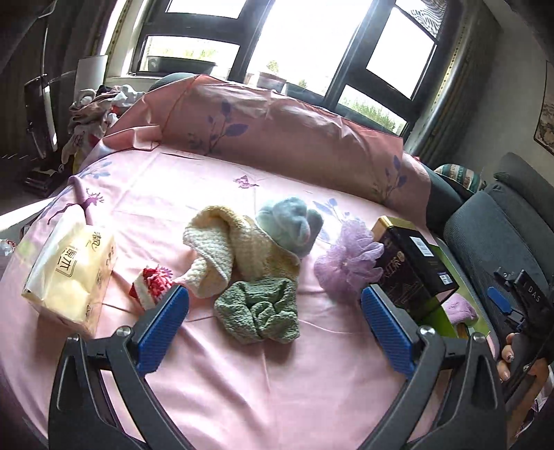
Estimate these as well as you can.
> How far does the camera sit from pixel (446, 133) (centimeters)? Just the number.
97.3
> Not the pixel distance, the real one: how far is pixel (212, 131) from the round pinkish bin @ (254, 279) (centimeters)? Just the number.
Round pinkish bin not found.
> At which pixel can you see the green towel, and how far away, in centimeters?
(259, 312), 22.1 centimetres
